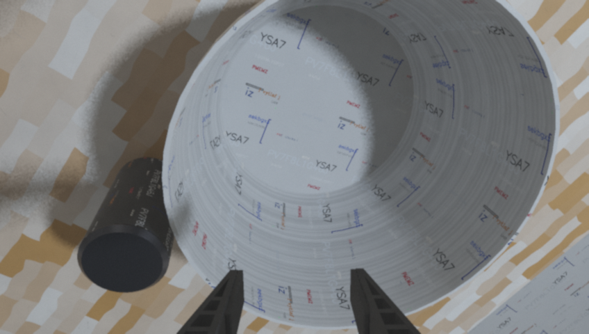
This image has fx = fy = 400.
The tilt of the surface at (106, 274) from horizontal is 0 deg.
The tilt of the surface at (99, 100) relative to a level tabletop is 0 deg.
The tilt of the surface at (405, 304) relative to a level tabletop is 88 deg.
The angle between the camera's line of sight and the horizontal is 62 deg.
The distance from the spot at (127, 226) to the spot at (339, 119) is 0.222 m.
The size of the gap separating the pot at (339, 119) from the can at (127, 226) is 0.030 m.
